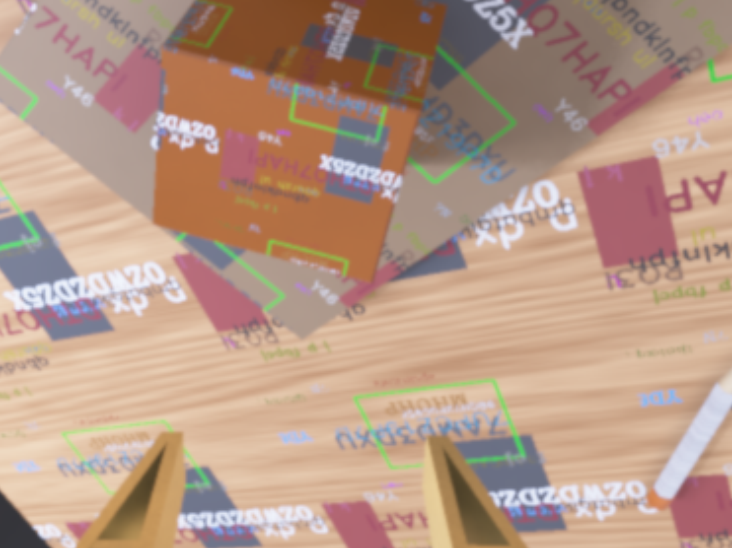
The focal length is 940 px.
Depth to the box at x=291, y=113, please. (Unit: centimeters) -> 25.1
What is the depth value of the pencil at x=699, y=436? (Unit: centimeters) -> 41.6
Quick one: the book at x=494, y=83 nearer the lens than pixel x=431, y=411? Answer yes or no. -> Yes.
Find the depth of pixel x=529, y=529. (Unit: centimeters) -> 49.5
